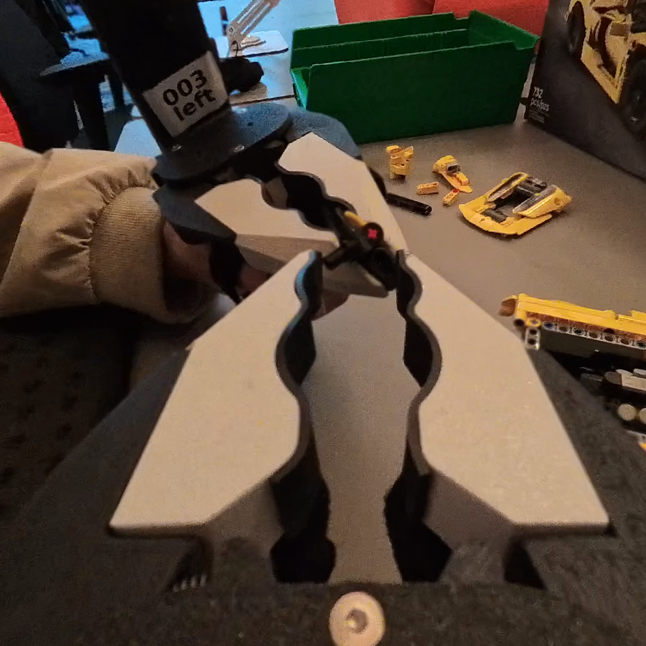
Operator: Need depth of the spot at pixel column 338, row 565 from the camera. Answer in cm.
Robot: 22.5 cm
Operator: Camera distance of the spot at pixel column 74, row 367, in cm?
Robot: 31.7 cm
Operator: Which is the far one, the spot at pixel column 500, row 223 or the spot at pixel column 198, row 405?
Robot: the spot at pixel column 500, row 223
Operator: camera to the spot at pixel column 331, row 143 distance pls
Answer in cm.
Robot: 20.5 cm
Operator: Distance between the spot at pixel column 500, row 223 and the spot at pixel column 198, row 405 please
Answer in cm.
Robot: 38.7 cm
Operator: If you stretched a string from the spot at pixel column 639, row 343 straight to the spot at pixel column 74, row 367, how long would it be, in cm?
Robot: 34.3 cm
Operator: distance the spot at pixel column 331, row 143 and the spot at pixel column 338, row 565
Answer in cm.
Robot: 19.7 cm
